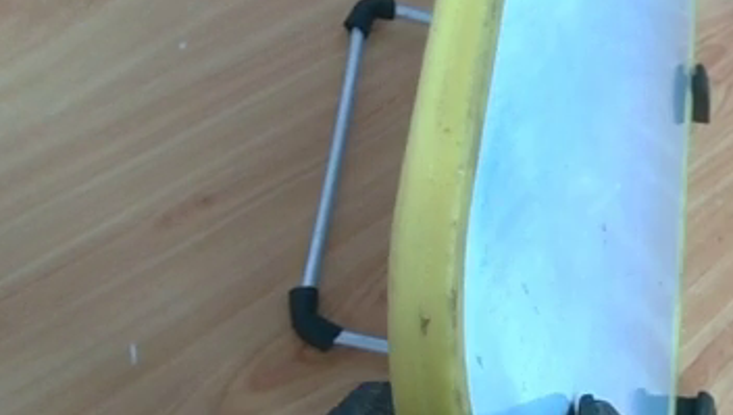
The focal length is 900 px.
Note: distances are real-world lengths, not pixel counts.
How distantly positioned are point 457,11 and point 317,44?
0.29 metres

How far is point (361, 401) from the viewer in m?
0.13

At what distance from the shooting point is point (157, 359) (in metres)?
0.31

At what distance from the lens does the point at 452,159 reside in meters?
0.09

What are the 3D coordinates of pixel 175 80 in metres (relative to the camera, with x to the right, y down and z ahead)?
(-0.070, -0.047, 0.358)

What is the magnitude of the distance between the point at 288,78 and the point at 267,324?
0.10 m

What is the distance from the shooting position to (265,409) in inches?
12.27

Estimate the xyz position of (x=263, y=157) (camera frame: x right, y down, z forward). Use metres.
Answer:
(-0.038, -0.018, 0.354)

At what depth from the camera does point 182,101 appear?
0.35 metres

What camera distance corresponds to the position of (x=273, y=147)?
35.8cm

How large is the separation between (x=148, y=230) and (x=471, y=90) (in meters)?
0.25

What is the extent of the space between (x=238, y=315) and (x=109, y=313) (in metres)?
0.04

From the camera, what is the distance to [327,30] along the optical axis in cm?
38.9

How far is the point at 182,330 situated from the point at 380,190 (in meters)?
0.10

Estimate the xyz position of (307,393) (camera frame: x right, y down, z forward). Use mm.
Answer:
(-20, 66, 318)

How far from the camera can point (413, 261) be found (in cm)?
9.1

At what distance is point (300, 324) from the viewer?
1.060 feet
